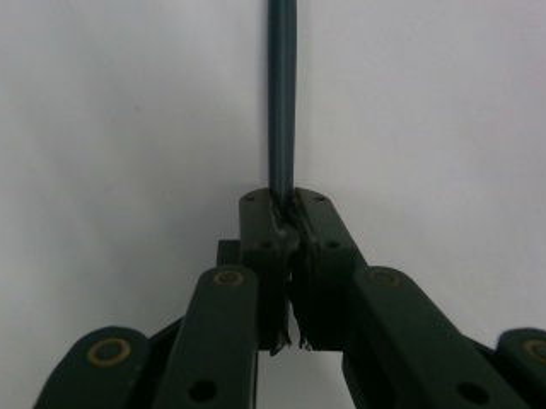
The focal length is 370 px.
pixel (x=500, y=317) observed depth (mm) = 119
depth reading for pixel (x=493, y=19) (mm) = 109
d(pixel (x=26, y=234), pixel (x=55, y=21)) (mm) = 65
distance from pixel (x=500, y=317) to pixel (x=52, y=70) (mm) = 155
